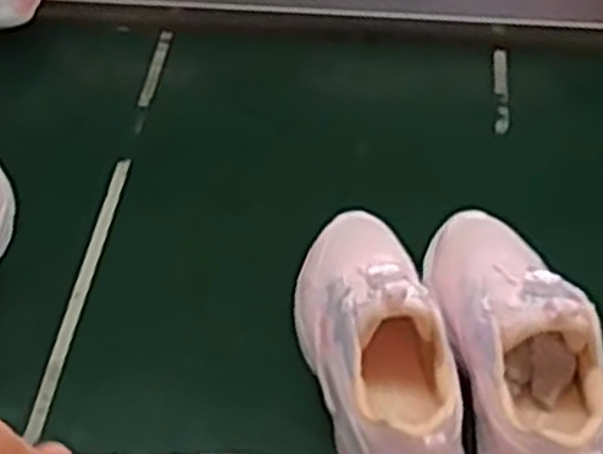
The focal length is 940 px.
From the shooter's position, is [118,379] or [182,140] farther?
[182,140]

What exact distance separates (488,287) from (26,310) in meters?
0.466

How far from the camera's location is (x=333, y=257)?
2.198 feet

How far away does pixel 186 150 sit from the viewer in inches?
31.56

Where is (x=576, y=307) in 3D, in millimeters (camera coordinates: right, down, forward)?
(154, 45, 549)

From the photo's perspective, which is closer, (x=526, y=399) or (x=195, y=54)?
(x=526, y=399)

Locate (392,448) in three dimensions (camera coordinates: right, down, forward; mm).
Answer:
(51, 126, 549)

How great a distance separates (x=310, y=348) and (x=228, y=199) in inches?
7.06

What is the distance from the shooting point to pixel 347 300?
0.614 meters

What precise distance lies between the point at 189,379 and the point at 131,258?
0.124 m

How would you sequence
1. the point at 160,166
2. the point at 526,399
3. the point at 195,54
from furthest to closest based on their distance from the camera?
the point at 195,54, the point at 160,166, the point at 526,399

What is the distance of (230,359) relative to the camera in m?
0.667

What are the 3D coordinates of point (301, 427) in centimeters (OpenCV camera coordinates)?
(0.0, 13.1, 62.7)

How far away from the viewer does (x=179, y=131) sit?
0.818 meters

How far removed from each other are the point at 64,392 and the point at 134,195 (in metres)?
0.188

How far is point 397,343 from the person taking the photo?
2.026ft

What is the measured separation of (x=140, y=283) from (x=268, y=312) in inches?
4.12

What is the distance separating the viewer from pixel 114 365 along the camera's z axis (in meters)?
0.669

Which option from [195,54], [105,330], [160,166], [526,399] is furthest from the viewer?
[195,54]

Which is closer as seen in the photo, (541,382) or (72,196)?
(541,382)

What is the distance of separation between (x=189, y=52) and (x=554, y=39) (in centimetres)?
33.9

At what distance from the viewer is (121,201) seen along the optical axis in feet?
2.521

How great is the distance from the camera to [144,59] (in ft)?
2.963
